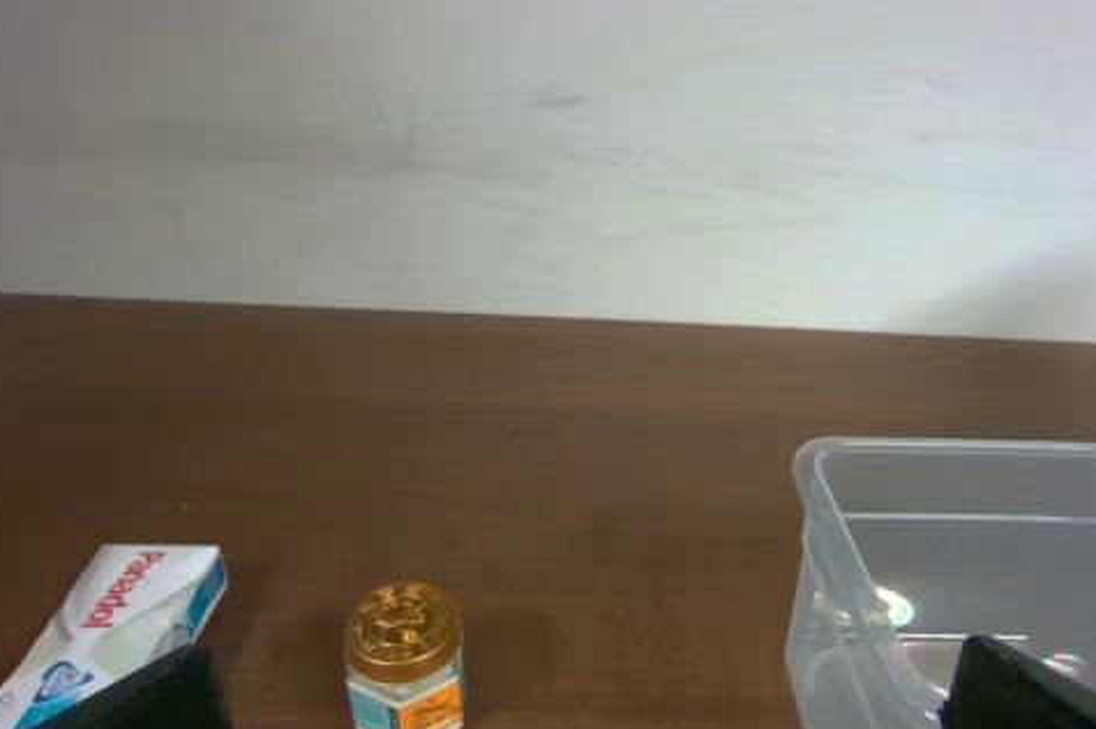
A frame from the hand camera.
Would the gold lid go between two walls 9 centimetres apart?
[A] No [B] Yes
[B] Yes
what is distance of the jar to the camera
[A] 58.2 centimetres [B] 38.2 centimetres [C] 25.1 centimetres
[C] 25.1 centimetres
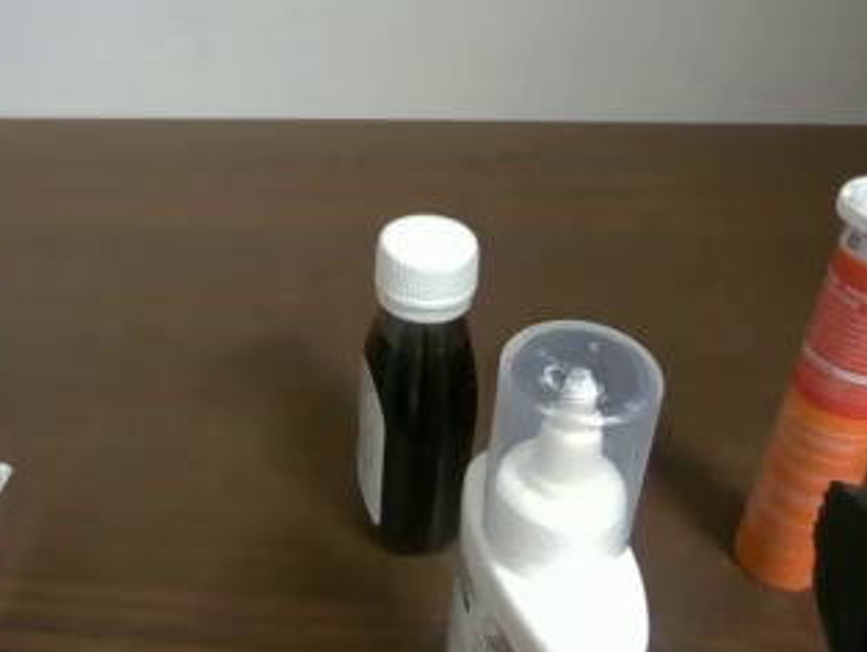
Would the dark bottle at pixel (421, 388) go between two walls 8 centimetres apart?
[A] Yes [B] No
[A] Yes
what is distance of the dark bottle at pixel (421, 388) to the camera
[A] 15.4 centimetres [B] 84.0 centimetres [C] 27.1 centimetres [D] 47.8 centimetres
[C] 27.1 centimetres
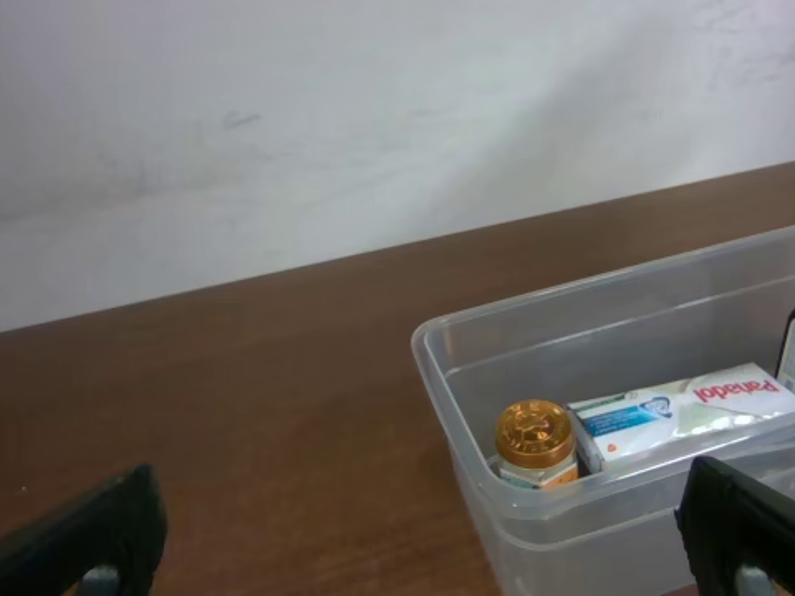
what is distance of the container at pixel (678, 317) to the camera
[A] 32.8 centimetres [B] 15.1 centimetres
[A] 32.8 centimetres
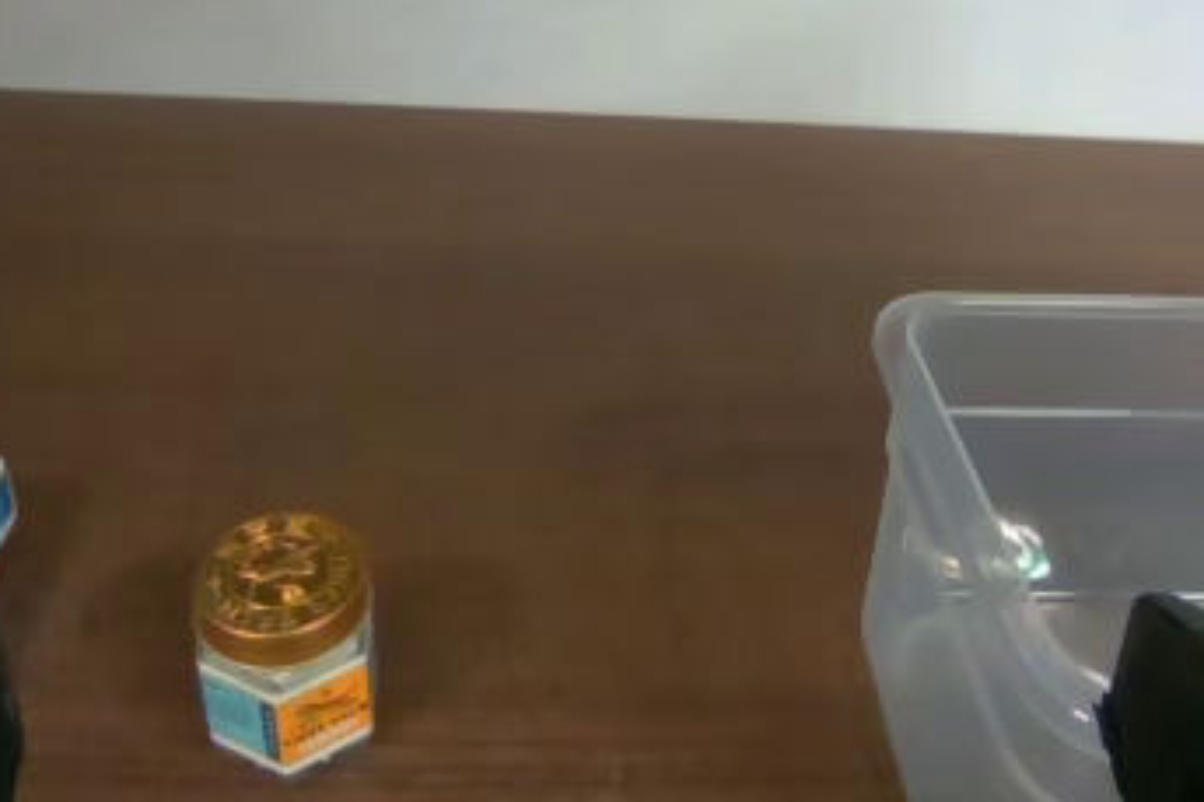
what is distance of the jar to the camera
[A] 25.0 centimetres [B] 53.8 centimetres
[A] 25.0 centimetres
